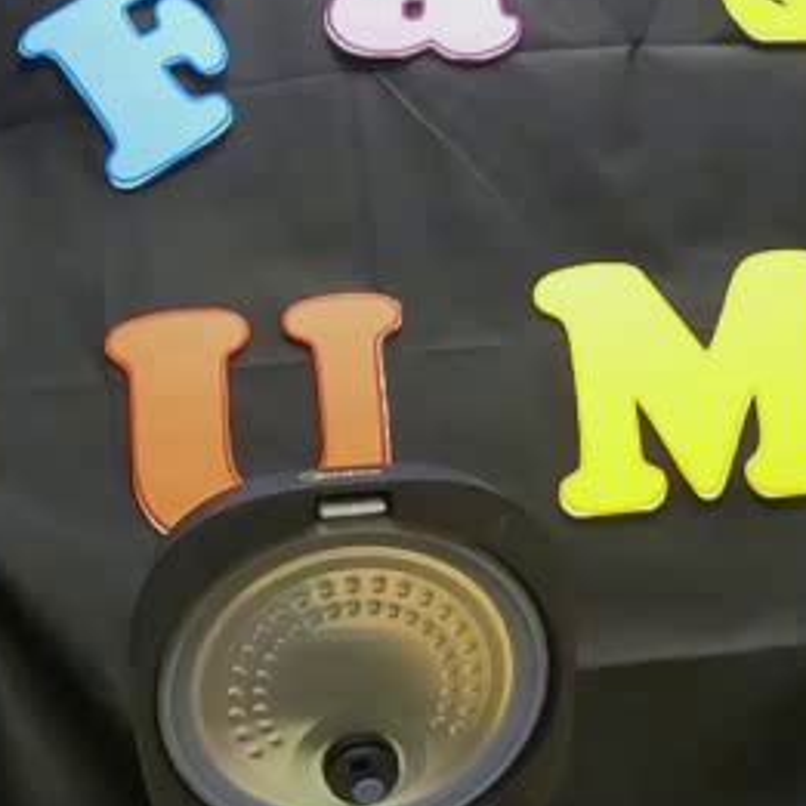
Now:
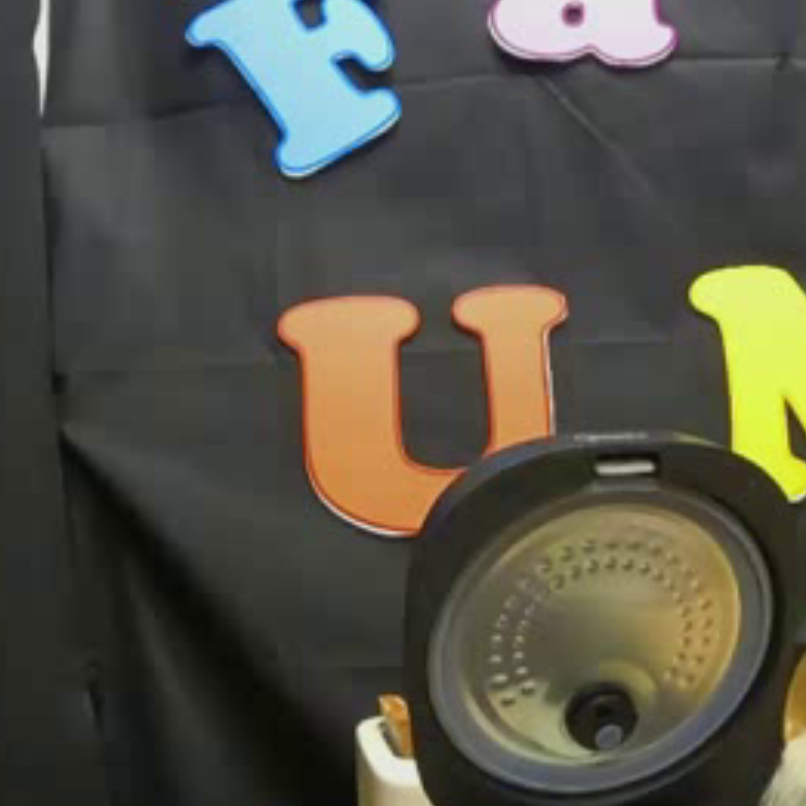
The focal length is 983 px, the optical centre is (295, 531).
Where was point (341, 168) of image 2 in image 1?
[171, 177]
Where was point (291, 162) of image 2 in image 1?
[120, 173]
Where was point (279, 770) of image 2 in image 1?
[118, 796]
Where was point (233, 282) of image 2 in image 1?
[61, 300]
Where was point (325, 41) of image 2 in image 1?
[158, 46]
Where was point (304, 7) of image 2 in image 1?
[137, 12]
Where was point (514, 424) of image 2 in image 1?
[347, 438]
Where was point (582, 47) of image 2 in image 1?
[421, 42]
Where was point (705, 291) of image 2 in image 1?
[550, 292]
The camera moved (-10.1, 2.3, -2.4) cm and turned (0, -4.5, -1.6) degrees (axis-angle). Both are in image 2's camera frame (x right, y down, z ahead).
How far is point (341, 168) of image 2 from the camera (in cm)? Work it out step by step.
Match in image 1: (171, 177)
Lens distortion: too large to triangulate
Estimated depth ≈ 110.6 cm
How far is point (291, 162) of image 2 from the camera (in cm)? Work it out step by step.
Match in image 1: (120, 173)
Lens distortion: too large to triangulate
Estimated depth ≈ 111.3 cm
